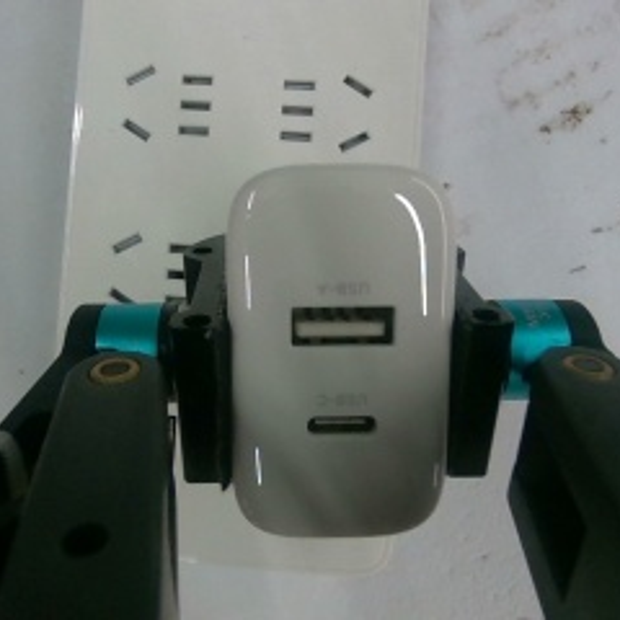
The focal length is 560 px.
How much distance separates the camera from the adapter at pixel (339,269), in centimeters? Looks like 8.7 centimeters.
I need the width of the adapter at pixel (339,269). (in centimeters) roughly 3.4 centimeters
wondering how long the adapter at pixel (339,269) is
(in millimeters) I make the adapter at pixel (339,269) about 60 millimeters.
